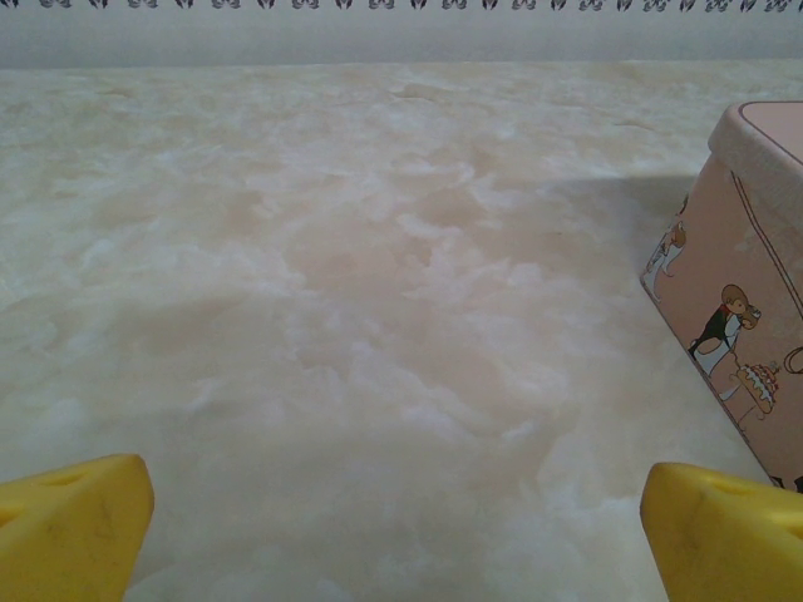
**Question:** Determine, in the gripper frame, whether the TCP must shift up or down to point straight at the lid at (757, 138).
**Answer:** Up

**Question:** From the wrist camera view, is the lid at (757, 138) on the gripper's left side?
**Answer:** No

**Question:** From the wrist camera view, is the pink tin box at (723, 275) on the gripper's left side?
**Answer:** No

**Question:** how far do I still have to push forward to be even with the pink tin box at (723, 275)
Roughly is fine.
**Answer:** 0.10 m

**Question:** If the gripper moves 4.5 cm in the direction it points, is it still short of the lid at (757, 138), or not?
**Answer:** Yes

